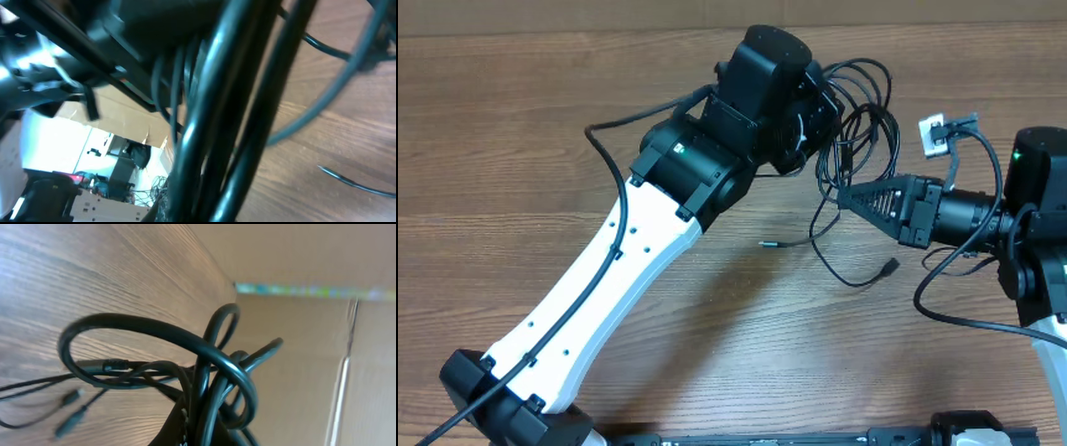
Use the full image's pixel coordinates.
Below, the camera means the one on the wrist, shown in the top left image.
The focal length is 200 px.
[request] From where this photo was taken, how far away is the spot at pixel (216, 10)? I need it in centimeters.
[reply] That's 8.0cm.
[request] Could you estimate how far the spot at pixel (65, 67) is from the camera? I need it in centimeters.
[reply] 10.2cm or so.
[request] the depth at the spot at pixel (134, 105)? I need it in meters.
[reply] Somewhere near 0.959m.
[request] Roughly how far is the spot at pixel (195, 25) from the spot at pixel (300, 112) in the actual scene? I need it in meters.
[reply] roughly 0.426m
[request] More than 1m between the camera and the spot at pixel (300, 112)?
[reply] no
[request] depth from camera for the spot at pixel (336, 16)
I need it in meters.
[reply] Estimated at 0.448m.
